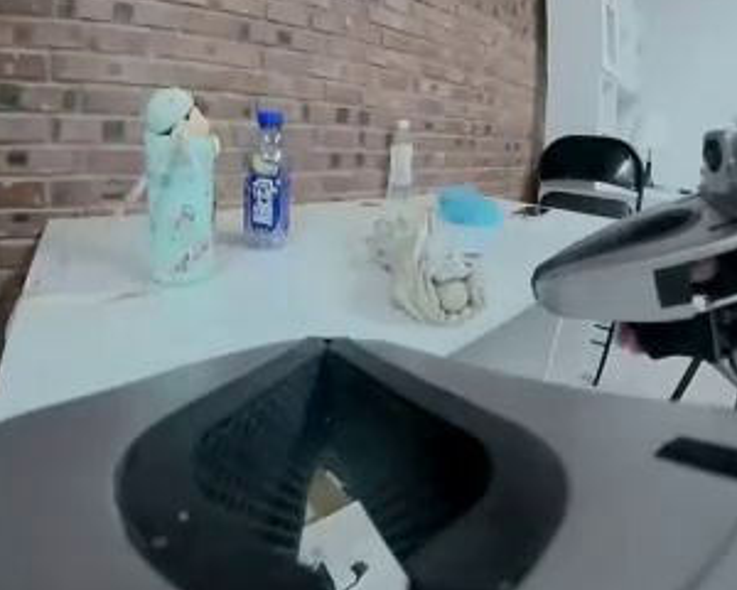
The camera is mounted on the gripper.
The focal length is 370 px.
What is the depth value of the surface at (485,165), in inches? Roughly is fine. 54 inches from the camera.
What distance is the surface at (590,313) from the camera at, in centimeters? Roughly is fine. Roughly 17 centimeters from the viewpoint.
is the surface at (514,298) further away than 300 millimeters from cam yes
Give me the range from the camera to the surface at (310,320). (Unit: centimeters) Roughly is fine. Approximately 37 centimeters.
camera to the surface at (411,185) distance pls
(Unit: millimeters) 1119 millimeters or so.
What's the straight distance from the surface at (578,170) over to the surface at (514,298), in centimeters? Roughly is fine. approx 125 centimeters
